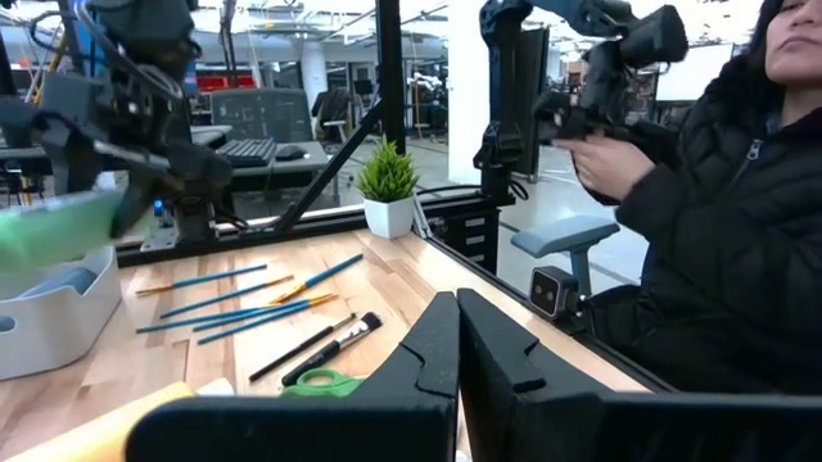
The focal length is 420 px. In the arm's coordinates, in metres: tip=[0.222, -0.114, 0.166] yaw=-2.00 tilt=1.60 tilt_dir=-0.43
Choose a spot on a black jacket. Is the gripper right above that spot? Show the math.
Black jacket: pixel (760, 286)
Where the gripper would land: below the picture
Offset right in the picture ≈ 0.325 m
Offset up in the picture ≈ 0.268 m
Picture right, in the arm's axes = (cos(yaw), sin(yaw)) = (cos(-2.00), sin(-2.00)) = (-0.416, -0.909)
Picture up, in the arm's axes = (-sin(yaw), cos(yaw)) = (0.909, -0.416)
Move = offset right * picture right + offset up * picture up = 0.325 * (-0.416, -0.909) + 0.268 * (0.909, -0.416) = (0.108, -0.407) m
Goal = tip + move = (0.222, -0.114) + (0.108, -0.407) = (0.330, -0.521) m
Length of the move = sqrt(0.108^2 + (-0.407)^2) = 0.421 m
Lined up (within 0.02 m)? 0.421 >= 0.02, so no
